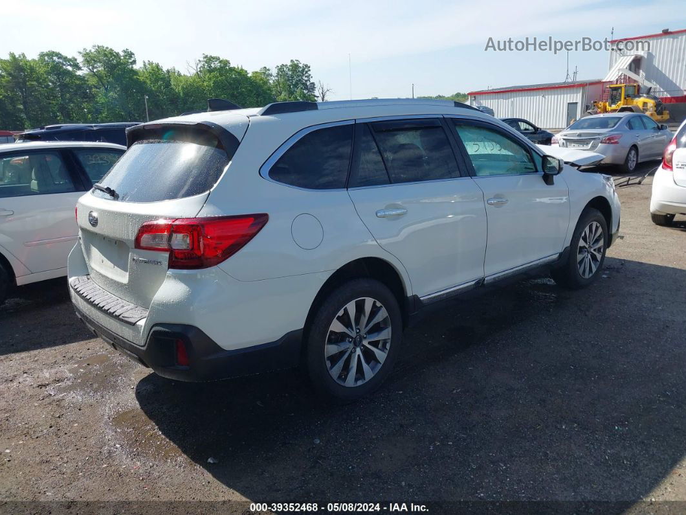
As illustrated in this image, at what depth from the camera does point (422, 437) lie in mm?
3066

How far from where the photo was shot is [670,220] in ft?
26.7

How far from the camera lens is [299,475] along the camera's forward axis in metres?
2.79

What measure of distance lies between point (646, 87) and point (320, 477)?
153 ft

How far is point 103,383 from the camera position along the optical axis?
12.7 ft

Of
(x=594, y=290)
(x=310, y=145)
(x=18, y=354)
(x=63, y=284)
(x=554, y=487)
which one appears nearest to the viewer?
(x=554, y=487)

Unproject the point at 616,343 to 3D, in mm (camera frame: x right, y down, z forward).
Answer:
(2196, 691, 4176)

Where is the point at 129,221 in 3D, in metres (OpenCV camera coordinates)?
(-1.22, -0.21, 2.97)

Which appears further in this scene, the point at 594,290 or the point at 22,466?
the point at 594,290

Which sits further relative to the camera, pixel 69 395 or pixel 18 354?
pixel 18 354

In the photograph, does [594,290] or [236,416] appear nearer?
[236,416]

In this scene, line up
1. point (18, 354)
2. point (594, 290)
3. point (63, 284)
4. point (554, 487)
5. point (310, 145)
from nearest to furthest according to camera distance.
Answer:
point (554, 487), point (310, 145), point (18, 354), point (594, 290), point (63, 284)

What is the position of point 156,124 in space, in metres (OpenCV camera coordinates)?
(-1.22, -0.87, 3.40)

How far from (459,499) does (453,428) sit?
0.61 m

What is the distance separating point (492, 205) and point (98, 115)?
85413 millimetres

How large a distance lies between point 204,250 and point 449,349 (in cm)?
235

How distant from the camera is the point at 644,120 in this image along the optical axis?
14.3m

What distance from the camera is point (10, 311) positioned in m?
5.48

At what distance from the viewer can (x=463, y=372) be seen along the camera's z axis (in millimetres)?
3836

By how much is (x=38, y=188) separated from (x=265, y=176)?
3.76 meters

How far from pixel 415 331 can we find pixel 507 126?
6.43ft

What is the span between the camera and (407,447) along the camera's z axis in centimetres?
298

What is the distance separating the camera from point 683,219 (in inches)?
334
